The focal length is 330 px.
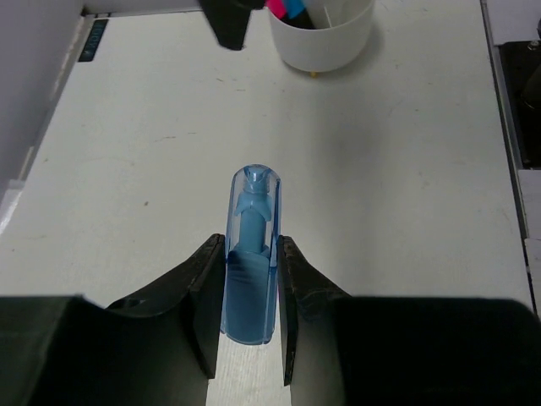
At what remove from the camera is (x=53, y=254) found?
46.8cm

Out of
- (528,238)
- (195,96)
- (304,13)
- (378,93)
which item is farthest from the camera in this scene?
(195,96)

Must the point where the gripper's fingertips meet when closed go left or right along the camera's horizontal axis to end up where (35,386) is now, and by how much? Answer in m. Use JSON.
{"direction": "left", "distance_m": 0.016}

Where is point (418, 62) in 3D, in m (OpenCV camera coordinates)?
(0.233, -0.218, 0.497)

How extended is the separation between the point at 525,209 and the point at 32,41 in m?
0.776

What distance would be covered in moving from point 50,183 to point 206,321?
0.533 meters

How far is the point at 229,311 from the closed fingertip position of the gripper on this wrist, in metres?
0.034

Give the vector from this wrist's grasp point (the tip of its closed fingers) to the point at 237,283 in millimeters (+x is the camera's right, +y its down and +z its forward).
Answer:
(-6, 18, 0)

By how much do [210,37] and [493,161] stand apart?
48.6 centimetres

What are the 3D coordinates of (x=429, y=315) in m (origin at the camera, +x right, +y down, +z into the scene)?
(0.016, 0.011, 0.033)

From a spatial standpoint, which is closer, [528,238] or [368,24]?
[528,238]

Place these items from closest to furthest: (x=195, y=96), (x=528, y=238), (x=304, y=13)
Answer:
(x=528, y=238) → (x=304, y=13) → (x=195, y=96)

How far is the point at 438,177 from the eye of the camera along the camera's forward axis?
42.6 cm

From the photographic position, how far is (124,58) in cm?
59.6

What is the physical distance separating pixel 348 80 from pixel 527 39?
0.262m

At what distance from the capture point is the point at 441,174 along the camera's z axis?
0.427 metres

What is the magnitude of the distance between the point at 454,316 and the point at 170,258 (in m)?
0.435

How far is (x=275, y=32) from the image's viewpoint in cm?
47.7

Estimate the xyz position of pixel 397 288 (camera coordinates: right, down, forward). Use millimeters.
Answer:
(155, 96, 383)

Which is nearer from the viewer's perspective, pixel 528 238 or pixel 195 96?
pixel 528 238

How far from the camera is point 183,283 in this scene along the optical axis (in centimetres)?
8.9

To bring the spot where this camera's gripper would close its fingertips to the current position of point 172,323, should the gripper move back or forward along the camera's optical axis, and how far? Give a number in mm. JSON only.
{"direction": "back", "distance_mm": 87}

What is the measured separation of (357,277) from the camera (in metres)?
0.395

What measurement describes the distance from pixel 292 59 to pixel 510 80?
30.4 cm

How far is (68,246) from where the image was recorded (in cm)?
46.9

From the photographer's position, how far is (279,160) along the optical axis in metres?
0.470

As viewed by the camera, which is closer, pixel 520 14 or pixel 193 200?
pixel 193 200
